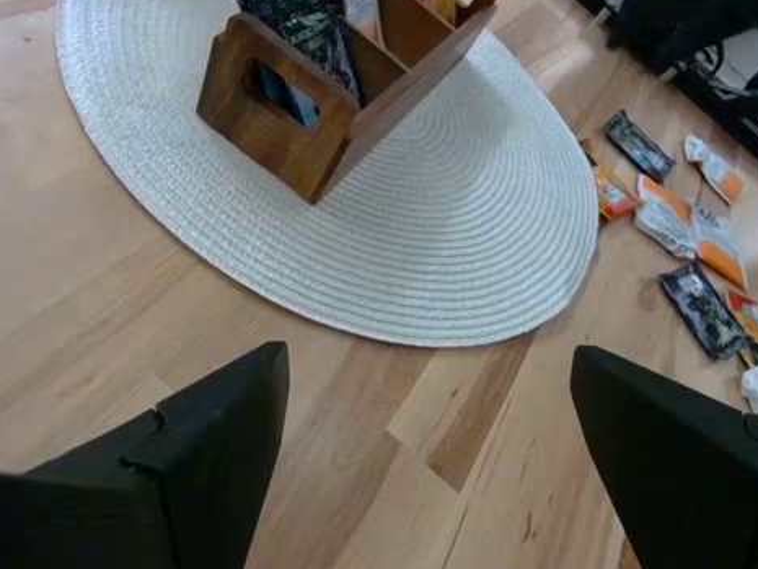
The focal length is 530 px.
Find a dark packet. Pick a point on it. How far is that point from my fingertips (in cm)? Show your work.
Where the fingertips would meet: at (442, 373), depth ≈ 11.0 cm
Dark packet: at (713, 325), depth ≈ 39.9 cm
Forward = object depth − fingertip depth = 39.9 − 11.0 = 28.9 cm
Right of the fingertips ≈ 23.3 cm
Down from the fingertips ≈ 1.5 cm
Distance = √(forward² + right² + down²) = √(28.9² + 23.3² + 1.5²) = 37.2 cm
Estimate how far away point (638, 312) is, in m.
0.372
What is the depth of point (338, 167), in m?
0.274
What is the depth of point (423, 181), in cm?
33.5
